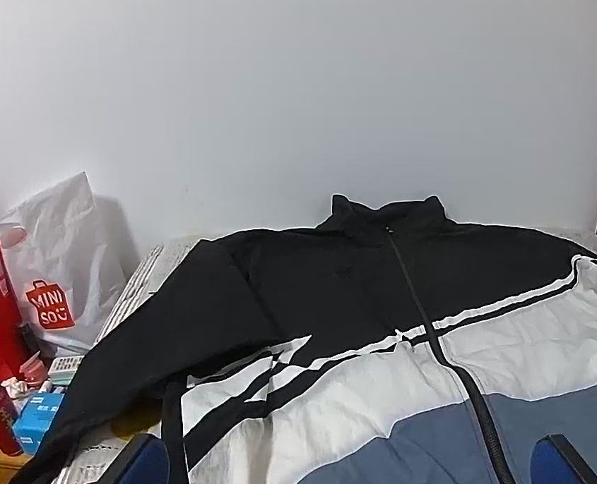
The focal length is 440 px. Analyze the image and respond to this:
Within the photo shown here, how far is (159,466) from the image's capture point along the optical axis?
3.88 inches

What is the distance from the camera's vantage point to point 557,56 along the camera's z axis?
670 mm

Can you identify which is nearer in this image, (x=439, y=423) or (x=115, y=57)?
(x=439, y=423)

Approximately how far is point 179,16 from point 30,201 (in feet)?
1.26

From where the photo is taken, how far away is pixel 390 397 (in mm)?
359

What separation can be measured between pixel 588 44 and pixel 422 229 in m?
0.52

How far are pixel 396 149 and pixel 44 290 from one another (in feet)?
2.19

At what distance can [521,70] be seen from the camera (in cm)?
68.4

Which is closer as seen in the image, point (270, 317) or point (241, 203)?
point (270, 317)

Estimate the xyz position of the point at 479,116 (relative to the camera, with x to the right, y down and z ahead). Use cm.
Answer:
(31.8, -23.8, 72.2)

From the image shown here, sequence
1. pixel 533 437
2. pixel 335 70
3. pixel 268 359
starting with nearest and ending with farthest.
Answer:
pixel 533 437, pixel 268 359, pixel 335 70

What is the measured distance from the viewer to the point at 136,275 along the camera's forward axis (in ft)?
2.19

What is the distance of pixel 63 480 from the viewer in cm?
30.4

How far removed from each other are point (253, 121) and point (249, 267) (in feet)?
0.85

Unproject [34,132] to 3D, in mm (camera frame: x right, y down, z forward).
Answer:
(-505, -227, 709)

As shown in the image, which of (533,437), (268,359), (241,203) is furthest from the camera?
(241,203)

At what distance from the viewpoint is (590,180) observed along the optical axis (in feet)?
2.50

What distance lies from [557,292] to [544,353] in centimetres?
18.4

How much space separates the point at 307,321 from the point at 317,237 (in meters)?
0.22

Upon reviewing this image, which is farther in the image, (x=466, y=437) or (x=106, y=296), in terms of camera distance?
(x=106, y=296)

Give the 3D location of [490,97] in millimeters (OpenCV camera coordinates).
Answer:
(336, -276, 707)

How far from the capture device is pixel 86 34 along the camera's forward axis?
65.0cm

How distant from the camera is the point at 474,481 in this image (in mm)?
270
